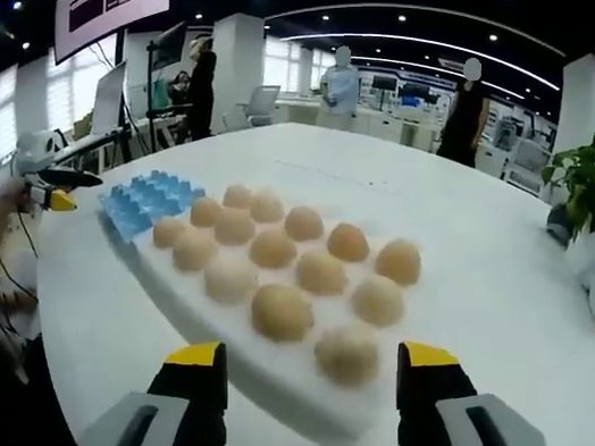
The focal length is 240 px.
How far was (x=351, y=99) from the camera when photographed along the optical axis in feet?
7.978

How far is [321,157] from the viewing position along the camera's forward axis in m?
0.633

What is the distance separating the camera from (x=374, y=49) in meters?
4.361

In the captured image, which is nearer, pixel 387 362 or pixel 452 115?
pixel 387 362

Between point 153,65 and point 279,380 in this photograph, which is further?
point 153,65

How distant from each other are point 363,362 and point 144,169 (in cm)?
66.1

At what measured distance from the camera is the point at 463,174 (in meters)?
0.653

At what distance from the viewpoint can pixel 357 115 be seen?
2.532 m

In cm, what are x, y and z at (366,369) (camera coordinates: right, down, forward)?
(4.2, 9.3, 12.7)

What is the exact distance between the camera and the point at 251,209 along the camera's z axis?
279 mm

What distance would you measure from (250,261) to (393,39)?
229.90 inches

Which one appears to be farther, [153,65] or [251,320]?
[153,65]

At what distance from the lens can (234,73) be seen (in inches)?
143.00

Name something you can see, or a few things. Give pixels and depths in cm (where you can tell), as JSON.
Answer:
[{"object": "white tray", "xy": [273, 379], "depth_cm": 12.7}, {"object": "blue egg tray", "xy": [149, 203]}]

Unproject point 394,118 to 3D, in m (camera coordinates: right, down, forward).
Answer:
(1.060, -1.178, 2.341)

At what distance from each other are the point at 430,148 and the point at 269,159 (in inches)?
96.90

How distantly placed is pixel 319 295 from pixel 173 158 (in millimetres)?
639

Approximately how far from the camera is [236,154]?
2.058 ft
